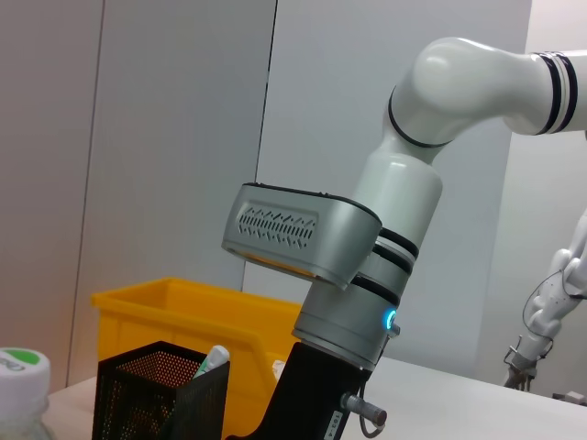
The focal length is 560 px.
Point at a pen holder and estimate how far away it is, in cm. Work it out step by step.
Position in the image: (149, 396)
Edge pixels: (96, 390), (226, 390)
Apparent span = 226 - 96 = 130 px
True span: about 9.5 cm
Distance from the camera = focal length * true span / apparent span = 560 * 9.5 / 130 = 40.9 cm
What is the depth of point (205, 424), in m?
0.42
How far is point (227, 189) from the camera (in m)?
0.89
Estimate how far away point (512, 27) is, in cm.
83.3
